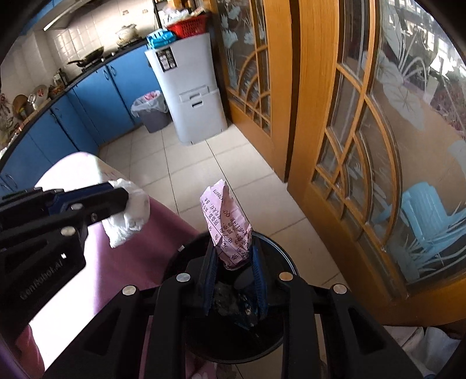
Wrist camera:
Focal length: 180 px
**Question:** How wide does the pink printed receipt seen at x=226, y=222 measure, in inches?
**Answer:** 1.0 inches

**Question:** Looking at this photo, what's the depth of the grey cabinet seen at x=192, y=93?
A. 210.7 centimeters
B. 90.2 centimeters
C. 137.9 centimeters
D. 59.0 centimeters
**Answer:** B.

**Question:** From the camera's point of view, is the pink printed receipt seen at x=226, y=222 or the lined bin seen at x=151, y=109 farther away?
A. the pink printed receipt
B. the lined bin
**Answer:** B.

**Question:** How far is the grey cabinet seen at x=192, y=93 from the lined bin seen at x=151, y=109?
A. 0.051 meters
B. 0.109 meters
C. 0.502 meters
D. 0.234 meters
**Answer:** C.

